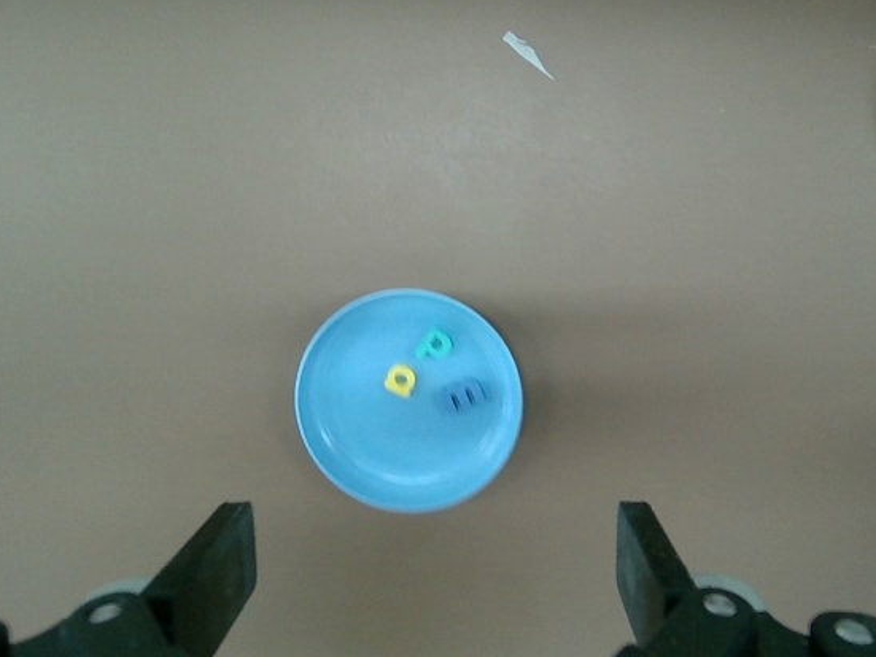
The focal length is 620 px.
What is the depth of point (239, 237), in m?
0.547
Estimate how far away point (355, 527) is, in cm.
57.5
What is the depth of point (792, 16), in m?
0.523
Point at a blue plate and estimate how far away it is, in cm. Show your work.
Pixel: (420, 450)
Opposite edges: (296, 400), (522, 400)
Span in pixels = 522 − 296 = 226 px
True span ≈ 19.7 cm
Depth = focal length × true span / span in pixels = 620 × 19.7 / 226 = 54.0 cm
